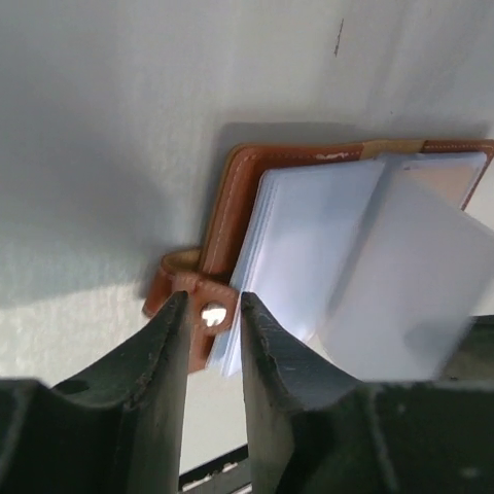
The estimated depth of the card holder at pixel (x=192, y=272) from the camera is 15.6 centimetres.
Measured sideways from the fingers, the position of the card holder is 0.7 centimetres to the left.
